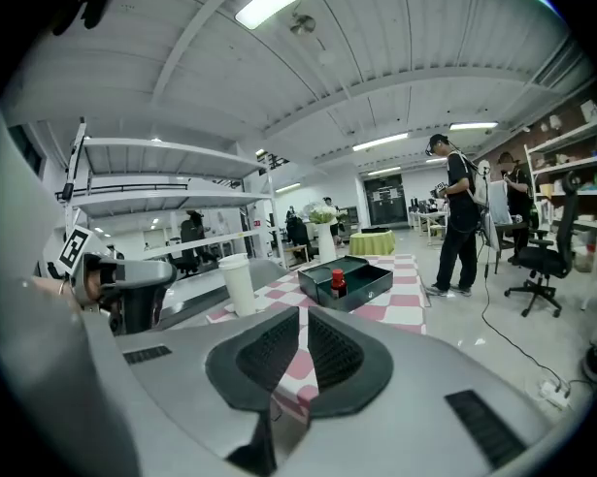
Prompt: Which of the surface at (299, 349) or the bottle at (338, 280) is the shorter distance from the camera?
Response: The surface at (299, 349).

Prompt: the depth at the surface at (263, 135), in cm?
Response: 248.1 cm.

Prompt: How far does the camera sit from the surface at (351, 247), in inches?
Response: 79.3 in.

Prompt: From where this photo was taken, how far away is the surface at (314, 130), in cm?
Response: 269.8 cm.

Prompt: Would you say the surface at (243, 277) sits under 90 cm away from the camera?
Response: Yes.

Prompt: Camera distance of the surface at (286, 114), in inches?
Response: 83.1 in.

